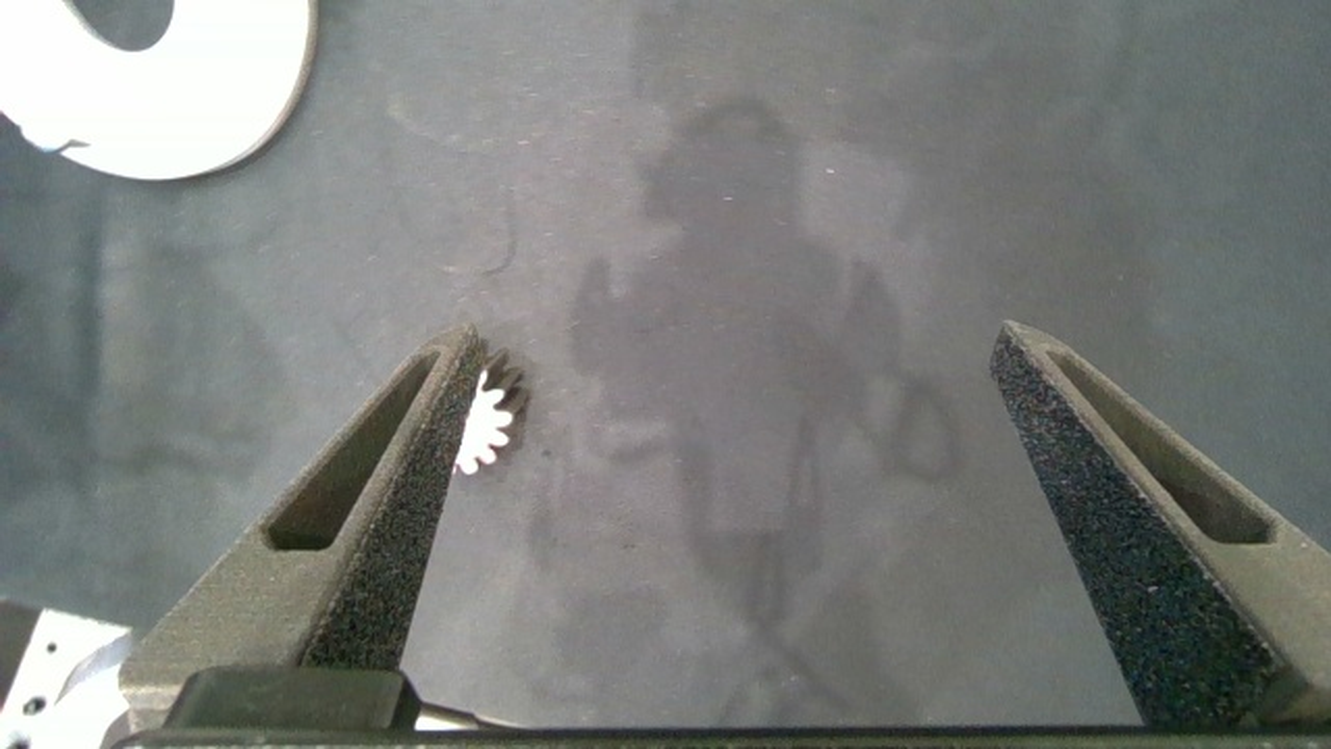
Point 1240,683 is 21.0 centimetres above the table.
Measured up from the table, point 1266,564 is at 20.2 centimetres.
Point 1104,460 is 18.3 centimetres above the table.
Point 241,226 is 0.0 centimetres above the table.
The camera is 27.0 centimetres above the table.
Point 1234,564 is 20.2 centimetres above the table.
